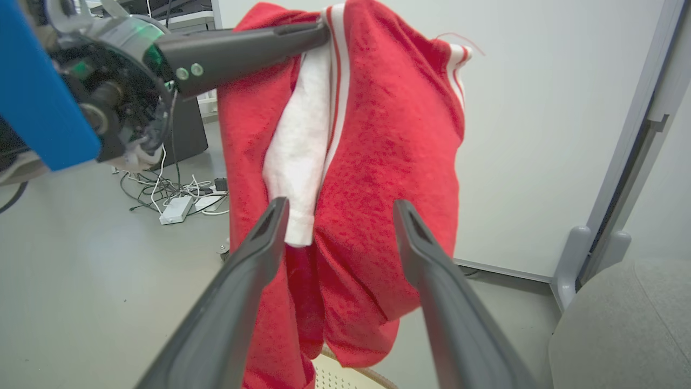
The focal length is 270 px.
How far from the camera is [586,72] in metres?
0.480

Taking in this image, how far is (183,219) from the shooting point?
1.151 meters

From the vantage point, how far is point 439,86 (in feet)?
0.437

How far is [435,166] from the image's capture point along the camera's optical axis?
0.123 m

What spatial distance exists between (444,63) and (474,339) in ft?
0.417

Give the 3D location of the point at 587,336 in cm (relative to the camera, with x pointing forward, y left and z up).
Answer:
(34.9, -34.0, -20.2)

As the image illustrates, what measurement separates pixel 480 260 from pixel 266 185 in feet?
2.454

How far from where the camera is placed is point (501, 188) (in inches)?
24.70

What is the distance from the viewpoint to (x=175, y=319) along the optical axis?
680 mm

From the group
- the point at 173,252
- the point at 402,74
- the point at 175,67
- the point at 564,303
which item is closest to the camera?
the point at 175,67

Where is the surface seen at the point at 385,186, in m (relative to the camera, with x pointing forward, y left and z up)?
(0.124, -0.019, 0.003)

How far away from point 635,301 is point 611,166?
35.0 cm

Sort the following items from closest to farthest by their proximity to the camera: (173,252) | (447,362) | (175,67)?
(447,362) → (175,67) → (173,252)

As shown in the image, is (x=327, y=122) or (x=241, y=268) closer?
(x=241, y=268)

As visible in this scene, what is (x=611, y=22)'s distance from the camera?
436 millimetres

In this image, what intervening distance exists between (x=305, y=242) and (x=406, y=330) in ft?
2.017

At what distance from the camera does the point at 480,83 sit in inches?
21.91

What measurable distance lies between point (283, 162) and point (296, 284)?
0.070m

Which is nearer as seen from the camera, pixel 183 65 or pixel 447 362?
pixel 447 362

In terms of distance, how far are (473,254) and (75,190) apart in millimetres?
2097

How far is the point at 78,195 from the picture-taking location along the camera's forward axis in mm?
1433

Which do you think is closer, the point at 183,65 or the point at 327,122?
the point at 183,65

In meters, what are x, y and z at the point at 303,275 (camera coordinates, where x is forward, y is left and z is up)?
(0.148, 0.023, -0.047)
